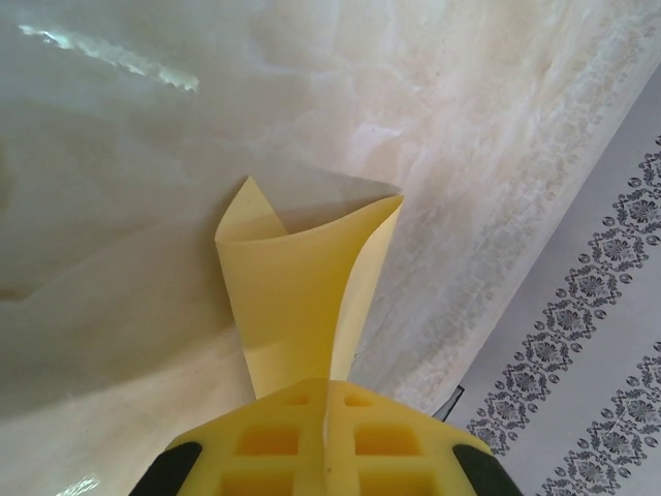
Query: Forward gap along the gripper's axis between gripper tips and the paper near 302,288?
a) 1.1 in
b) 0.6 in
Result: b
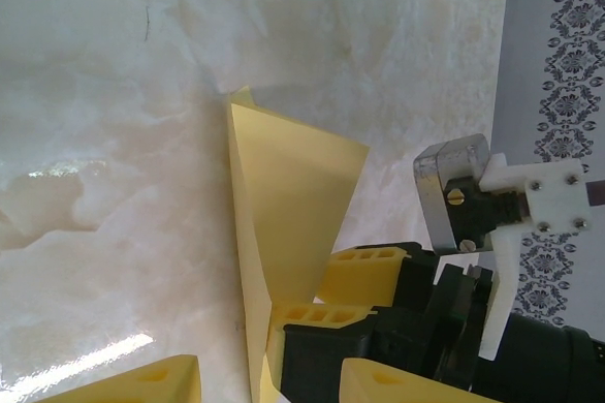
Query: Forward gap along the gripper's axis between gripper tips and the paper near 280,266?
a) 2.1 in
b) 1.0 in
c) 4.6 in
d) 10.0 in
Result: c
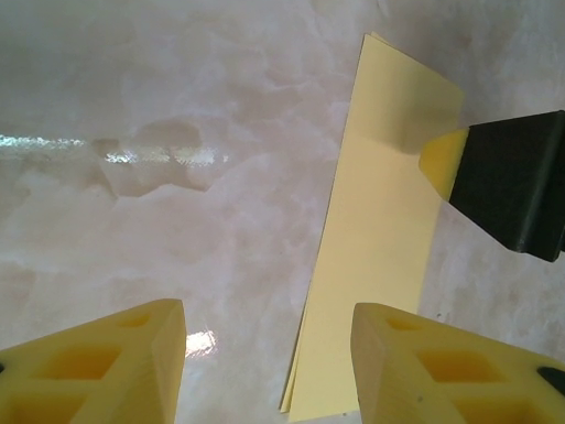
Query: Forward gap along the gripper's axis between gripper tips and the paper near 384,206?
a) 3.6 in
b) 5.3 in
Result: b
